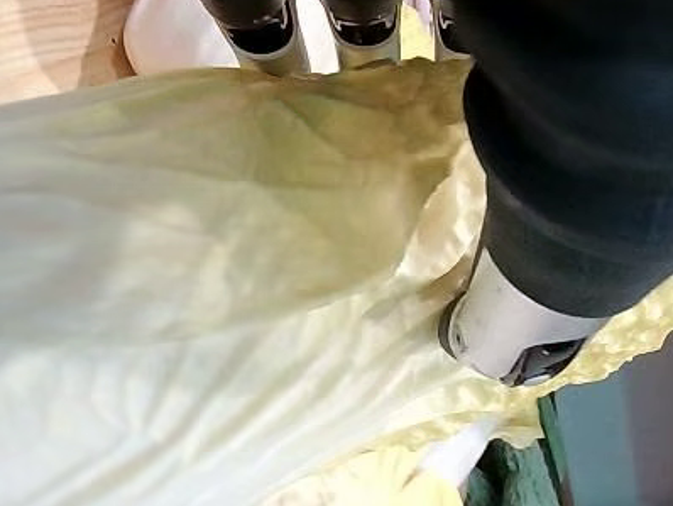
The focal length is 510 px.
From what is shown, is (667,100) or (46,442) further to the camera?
(46,442)

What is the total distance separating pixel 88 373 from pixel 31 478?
0.069 ft

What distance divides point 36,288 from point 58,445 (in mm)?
33

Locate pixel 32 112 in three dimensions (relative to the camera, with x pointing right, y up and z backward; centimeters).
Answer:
(-6.9, 3.2, -13.6)

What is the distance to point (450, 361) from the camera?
0.11 metres

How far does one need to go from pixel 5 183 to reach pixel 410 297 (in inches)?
3.71

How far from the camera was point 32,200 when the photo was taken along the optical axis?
13.0cm

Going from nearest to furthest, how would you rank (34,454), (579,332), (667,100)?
(667,100)
(579,332)
(34,454)

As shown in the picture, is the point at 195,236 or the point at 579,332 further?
the point at 195,236

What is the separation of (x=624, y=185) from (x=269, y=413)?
0.09 metres

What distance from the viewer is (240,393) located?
4.54 inches

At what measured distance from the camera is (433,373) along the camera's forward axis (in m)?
0.11

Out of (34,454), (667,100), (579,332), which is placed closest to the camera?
(667,100)

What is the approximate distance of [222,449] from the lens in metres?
0.11

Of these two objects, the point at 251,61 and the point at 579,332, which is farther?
the point at 251,61

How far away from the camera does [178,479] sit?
0.371ft

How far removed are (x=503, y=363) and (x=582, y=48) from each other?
6.1cm

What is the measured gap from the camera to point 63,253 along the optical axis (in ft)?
0.41

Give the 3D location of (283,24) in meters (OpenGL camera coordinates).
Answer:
(-0.011, 0.051, -0.121)

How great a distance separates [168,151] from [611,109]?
103mm

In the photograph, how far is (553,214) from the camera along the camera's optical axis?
0.211ft

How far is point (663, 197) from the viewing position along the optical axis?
0.192 feet

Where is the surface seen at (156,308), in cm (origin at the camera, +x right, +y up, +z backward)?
(-3.8, -1.2, -12.0)
